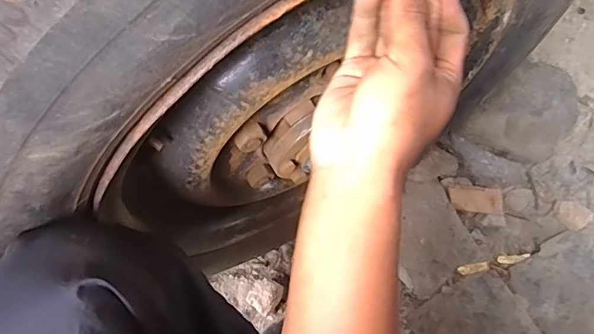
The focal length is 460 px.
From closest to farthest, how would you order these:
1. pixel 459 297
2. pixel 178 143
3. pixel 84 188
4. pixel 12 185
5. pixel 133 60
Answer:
1. pixel 133 60
2. pixel 12 185
3. pixel 84 188
4. pixel 178 143
5. pixel 459 297

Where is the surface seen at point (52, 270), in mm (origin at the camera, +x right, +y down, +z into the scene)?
(-139, 59, 260)

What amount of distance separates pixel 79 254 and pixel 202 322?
0.493 feet

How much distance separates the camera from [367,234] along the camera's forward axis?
0.268 metres

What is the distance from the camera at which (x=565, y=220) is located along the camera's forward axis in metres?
0.827

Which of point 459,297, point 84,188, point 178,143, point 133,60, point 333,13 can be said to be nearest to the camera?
point 133,60

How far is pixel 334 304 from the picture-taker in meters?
0.275

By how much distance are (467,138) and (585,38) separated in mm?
420

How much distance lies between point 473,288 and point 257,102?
57.9cm

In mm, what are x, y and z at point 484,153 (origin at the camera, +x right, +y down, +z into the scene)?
(352, -26, 861)

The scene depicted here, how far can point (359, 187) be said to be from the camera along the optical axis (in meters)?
0.264

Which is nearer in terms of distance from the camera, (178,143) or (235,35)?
(235,35)

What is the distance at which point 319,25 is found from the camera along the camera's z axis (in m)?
0.339

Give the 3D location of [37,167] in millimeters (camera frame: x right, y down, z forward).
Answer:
(-136, 0, 241)

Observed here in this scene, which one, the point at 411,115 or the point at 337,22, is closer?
the point at 411,115

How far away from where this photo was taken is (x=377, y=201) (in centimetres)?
26.4

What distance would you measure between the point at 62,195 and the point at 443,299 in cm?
64.0

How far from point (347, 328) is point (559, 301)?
62.9 centimetres

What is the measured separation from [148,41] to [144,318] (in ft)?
0.563

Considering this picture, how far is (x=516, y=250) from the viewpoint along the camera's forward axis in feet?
2.693

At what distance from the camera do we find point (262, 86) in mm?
347

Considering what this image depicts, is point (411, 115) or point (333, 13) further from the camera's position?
point (333, 13)

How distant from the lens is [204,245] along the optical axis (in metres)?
0.584
